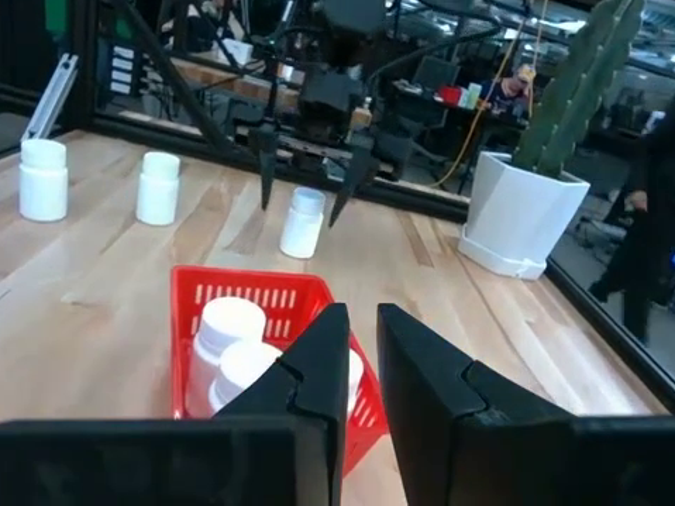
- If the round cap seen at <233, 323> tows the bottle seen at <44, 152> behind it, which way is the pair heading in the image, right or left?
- Right.
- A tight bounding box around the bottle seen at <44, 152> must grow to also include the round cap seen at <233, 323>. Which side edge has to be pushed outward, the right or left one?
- Right.
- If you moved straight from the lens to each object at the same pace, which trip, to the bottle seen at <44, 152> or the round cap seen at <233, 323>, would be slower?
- The bottle.
